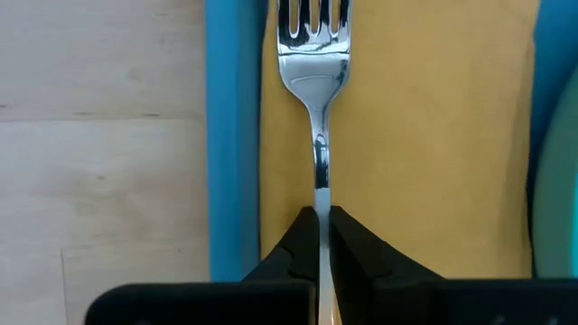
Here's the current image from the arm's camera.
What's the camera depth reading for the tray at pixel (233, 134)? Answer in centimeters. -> 9.2 cm
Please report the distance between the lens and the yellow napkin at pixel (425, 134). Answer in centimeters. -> 11.5 cm
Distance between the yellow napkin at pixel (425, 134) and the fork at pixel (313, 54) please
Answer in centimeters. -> 5.5 cm
